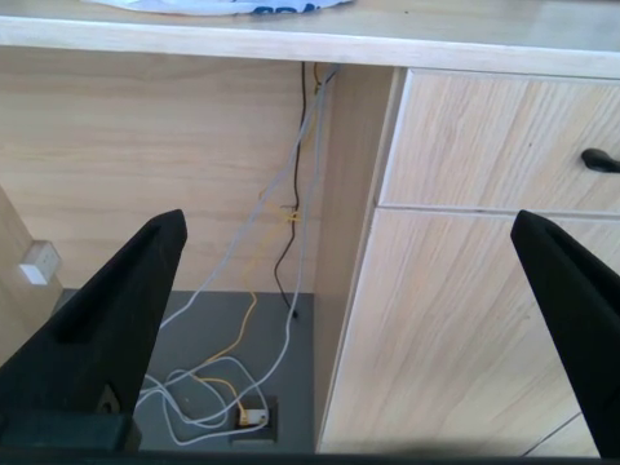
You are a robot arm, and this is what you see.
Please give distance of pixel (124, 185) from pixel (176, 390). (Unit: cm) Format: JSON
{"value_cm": 53.4}
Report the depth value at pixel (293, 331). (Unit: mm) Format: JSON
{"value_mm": 1223}
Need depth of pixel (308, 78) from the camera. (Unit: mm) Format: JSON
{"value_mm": 818}
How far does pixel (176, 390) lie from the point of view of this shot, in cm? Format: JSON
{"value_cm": 111.4}
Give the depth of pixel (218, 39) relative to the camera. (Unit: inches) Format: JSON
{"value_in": 9.2}
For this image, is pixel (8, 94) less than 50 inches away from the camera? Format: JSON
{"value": true}
